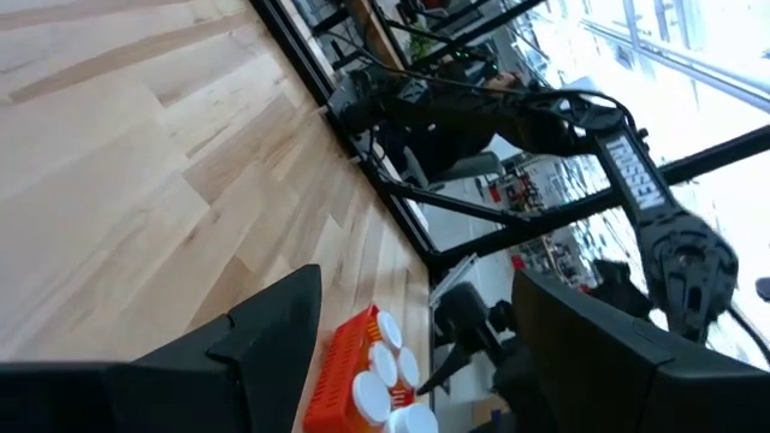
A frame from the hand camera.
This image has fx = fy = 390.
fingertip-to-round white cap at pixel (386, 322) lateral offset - 1.2 cm left
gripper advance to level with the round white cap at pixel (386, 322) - 27.1 cm
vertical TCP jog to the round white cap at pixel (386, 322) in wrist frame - 20.1 cm down
